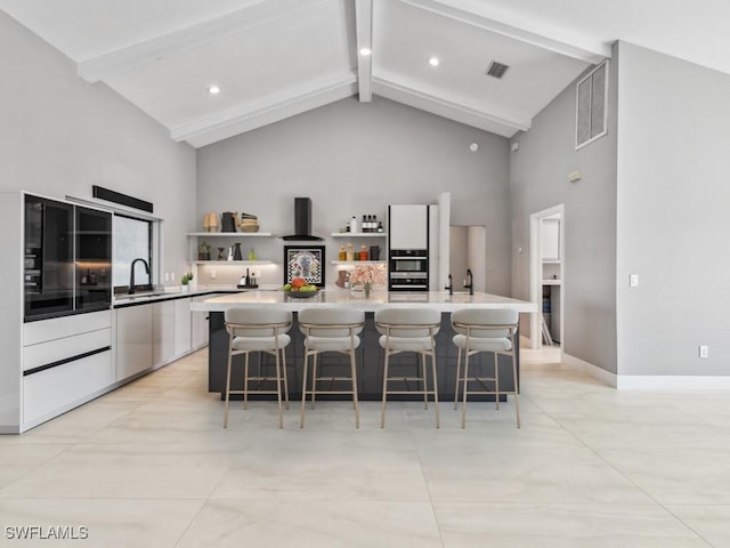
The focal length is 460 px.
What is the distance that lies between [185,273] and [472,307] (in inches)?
203

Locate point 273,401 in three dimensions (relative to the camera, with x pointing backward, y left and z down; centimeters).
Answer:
(-409, 81, 112)

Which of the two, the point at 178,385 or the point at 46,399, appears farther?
the point at 178,385

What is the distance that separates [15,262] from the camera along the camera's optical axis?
318cm

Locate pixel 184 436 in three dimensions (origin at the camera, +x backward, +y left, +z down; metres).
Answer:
(-3.21, 1.25, 1.13)

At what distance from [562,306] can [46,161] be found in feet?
18.8

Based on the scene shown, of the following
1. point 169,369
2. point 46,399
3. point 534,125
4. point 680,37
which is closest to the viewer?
point 46,399

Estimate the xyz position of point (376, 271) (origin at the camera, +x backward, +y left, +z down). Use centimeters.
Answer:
(-449, -12, -3)

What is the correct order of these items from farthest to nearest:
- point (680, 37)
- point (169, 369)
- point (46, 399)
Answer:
1. point (169, 369)
2. point (680, 37)
3. point (46, 399)

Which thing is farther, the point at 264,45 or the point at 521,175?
the point at 521,175

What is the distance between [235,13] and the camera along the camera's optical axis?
4562mm

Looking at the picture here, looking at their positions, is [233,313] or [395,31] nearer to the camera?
[233,313]

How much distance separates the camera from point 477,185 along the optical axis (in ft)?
25.4

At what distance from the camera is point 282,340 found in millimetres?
3611

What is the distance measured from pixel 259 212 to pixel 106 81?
10.4ft

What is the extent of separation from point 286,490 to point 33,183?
3.35 metres

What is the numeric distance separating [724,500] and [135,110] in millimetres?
6482

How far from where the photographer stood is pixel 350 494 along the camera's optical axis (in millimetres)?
2375

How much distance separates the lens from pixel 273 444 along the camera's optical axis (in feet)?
10.1

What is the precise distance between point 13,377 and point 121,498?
5.03 ft

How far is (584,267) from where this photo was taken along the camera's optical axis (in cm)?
524

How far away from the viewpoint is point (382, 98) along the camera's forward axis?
7.75 m

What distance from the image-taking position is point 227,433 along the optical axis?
10.8 ft
